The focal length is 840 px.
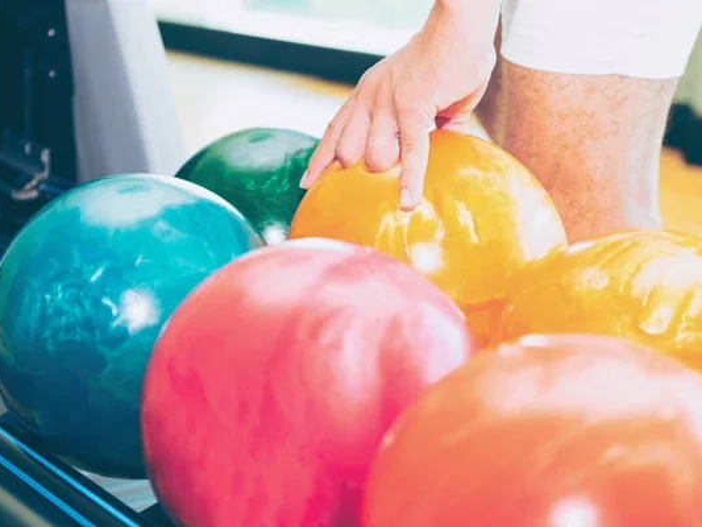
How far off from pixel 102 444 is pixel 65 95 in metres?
0.89

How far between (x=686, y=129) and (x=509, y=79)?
1809mm

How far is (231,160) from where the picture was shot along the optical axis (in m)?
1.10

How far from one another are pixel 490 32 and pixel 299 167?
11.7 inches

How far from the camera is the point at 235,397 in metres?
0.58

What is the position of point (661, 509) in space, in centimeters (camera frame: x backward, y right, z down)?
(-43, 16, 13)

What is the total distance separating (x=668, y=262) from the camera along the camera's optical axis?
2.41ft

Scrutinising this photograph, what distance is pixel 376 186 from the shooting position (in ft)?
2.89

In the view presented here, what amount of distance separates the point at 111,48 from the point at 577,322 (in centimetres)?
100

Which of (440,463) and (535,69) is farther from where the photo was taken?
(535,69)

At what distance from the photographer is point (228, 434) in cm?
58

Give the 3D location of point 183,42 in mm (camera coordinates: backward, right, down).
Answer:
(-4620, -922, -1216)

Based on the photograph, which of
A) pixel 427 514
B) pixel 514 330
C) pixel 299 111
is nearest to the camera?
pixel 427 514

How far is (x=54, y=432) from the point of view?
82 centimetres

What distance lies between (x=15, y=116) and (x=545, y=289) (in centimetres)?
120

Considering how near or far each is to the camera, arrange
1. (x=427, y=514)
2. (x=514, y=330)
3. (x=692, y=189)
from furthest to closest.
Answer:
1. (x=692, y=189)
2. (x=514, y=330)
3. (x=427, y=514)

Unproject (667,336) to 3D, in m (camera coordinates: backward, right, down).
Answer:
(-0.70, 0.26, 0.06)

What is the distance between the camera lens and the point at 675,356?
690 millimetres

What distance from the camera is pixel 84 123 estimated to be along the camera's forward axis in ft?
4.98

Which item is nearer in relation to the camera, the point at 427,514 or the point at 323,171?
the point at 427,514

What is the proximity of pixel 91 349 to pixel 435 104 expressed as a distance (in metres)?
0.45

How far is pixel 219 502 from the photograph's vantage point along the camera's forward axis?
0.59 meters

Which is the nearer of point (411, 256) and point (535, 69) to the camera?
point (411, 256)
